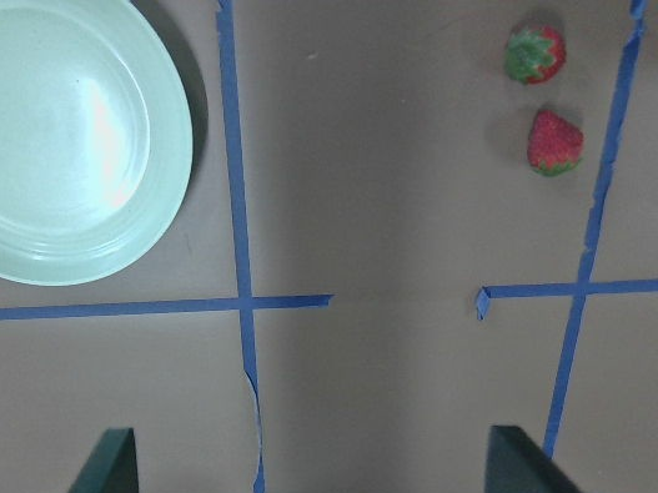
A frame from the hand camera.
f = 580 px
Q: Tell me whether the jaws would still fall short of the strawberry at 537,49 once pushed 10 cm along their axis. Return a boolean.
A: true
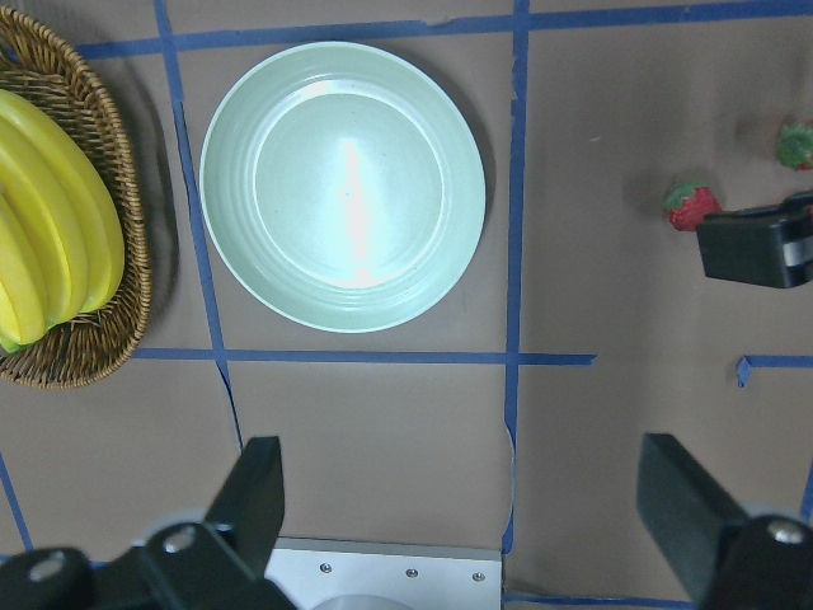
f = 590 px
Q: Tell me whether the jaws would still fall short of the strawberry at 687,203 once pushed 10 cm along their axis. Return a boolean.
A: true
